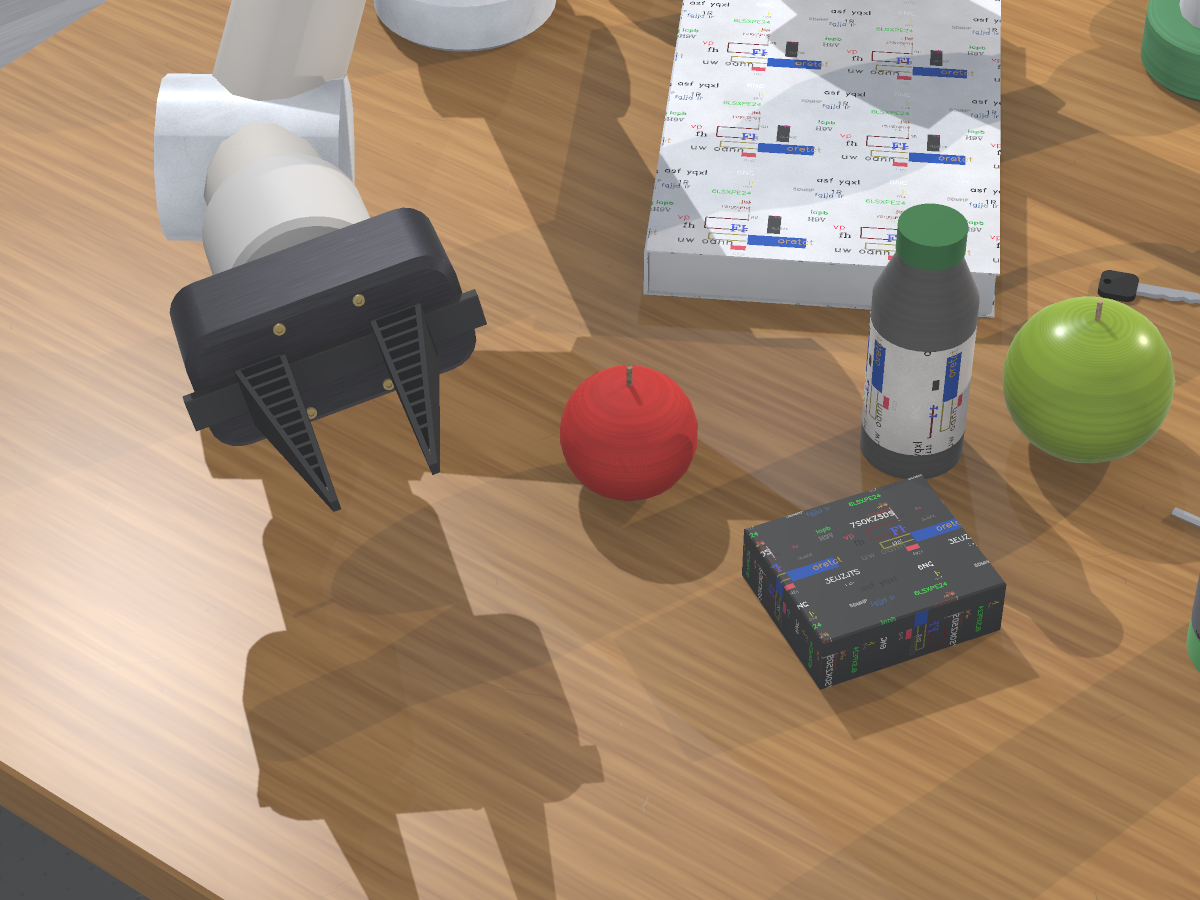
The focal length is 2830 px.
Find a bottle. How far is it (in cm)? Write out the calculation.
Location: (920, 348)
Opposite edges: (869, 336), (974, 347)
Span in pixels = sqrt((974 - 869)^2 + (347 - 336)^2) = 106 px
Physical span ≈ 4.6 cm
Depth = focal length * physical span / span in pixels = 2830 * 4.6 / 106 = 122.8 cm
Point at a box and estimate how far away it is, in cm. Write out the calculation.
Location: (872, 580)
Opposite edges: (768, 613), (975, 545)
Span in pixels = sqrt((975 - 768)^2 + (613 - 545)^2) = 218 px
Physical span ≈ 9.2 cm
Depth = focal length * physical span / span in pixels = 2830 * 9.2 / 218 = 119.4 cm
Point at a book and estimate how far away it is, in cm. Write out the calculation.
Location: (822, 145)
Opposite edges: (659, 157), (999, 159)
Span in pixels = sqrt((999 - 659)^2 + (159 - 157)^2) = 340 px
Physical span ≈ 16.9 cm
Depth = focal length * physical span / span in pixels = 2830 * 16.9 / 340 = 140.7 cm
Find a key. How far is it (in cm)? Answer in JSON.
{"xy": [1132, 287], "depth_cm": 136.9}
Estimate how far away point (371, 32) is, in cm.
153.8
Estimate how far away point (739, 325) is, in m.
1.353
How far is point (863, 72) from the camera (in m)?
1.462
